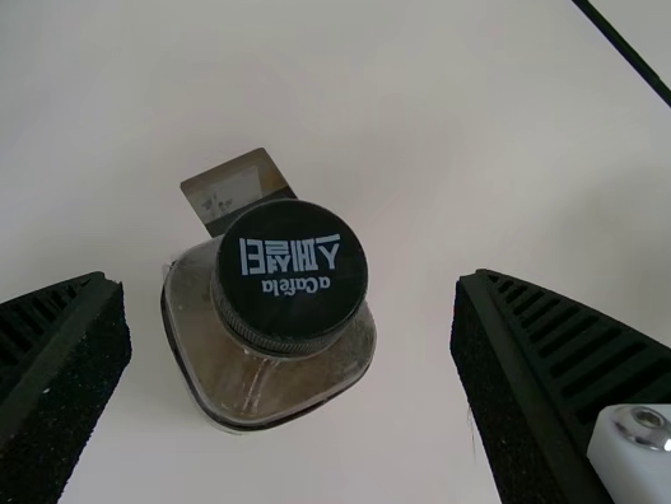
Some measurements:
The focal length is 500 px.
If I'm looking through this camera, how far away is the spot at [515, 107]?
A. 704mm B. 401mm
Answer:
B. 401mm
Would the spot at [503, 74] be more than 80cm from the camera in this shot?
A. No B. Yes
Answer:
A. No
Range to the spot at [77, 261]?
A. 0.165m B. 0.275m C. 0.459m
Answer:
B. 0.275m
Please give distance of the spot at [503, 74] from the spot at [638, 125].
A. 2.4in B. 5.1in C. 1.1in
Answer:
B. 5.1in
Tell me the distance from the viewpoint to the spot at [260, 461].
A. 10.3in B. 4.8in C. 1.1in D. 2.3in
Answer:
A. 10.3in
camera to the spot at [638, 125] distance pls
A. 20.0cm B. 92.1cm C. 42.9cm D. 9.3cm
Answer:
C. 42.9cm
